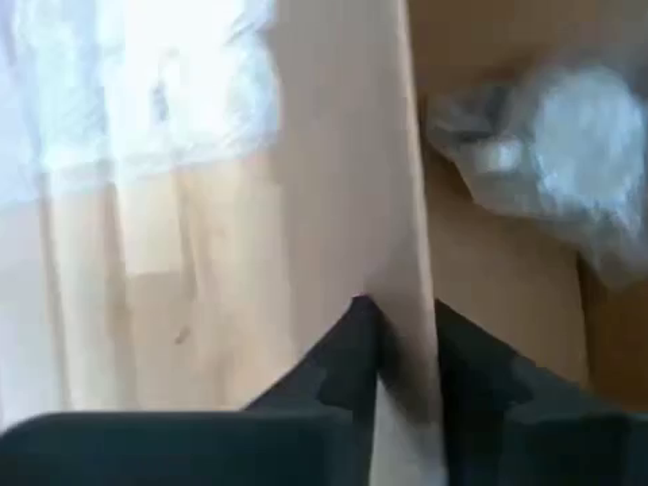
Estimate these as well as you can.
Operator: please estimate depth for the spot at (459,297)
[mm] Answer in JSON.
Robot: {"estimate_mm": 335}
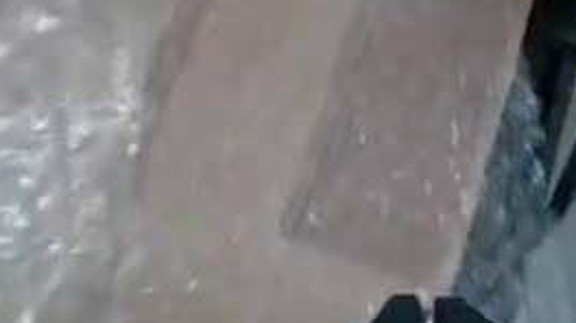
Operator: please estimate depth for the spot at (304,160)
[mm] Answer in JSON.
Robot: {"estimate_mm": 183}
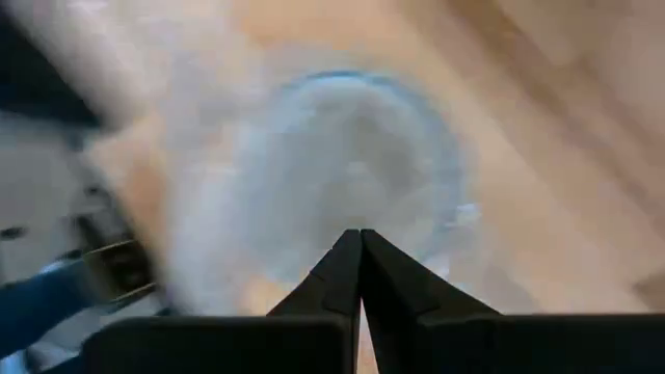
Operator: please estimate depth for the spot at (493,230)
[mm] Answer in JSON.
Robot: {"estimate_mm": 207}
